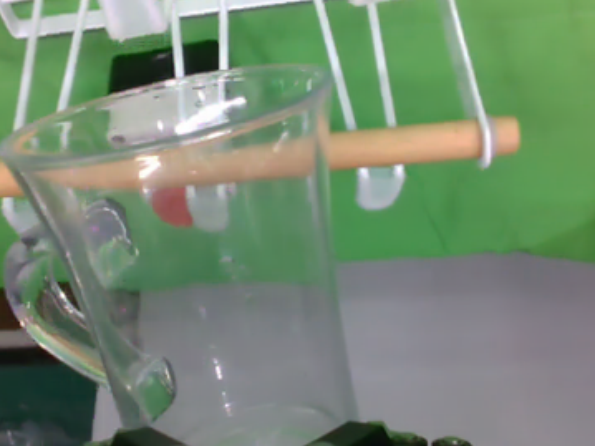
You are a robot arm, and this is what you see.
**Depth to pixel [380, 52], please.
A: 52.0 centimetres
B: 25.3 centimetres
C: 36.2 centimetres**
C

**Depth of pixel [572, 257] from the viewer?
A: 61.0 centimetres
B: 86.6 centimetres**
A

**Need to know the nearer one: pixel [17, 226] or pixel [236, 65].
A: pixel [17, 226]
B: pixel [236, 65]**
A

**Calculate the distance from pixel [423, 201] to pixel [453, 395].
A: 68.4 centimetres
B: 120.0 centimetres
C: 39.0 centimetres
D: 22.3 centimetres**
D

